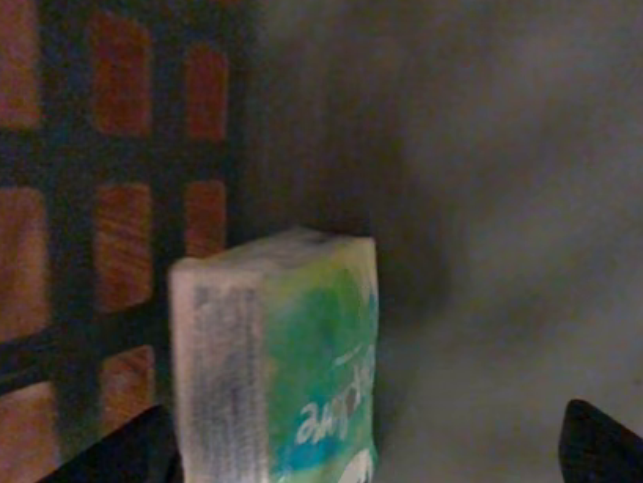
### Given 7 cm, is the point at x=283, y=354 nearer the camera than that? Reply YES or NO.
NO

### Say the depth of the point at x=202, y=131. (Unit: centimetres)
12.6 cm

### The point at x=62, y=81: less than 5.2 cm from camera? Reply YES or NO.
NO

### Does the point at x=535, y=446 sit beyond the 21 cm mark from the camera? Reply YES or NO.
NO

